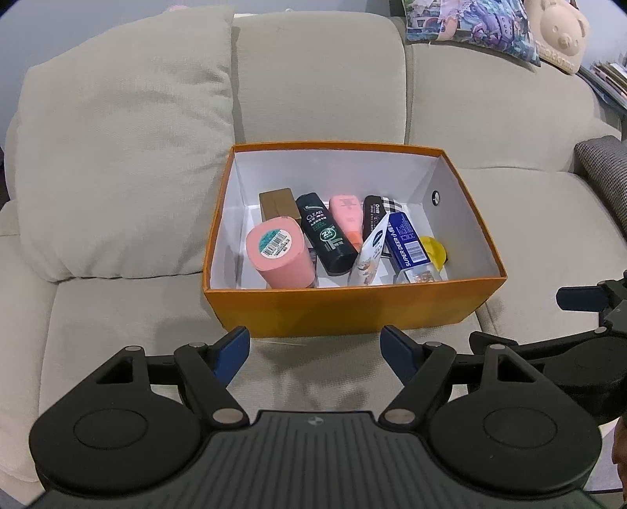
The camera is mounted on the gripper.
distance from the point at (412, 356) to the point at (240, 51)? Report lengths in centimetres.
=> Estimated: 49.7 centimetres.
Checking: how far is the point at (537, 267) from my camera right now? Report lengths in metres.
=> About 0.383 metres.
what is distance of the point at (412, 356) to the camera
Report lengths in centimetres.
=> Roughly 10.3 centimetres.
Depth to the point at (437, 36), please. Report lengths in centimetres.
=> About 37.4 centimetres.
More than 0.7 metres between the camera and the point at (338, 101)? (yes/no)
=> No.
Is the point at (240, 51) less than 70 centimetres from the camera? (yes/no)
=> Yes.
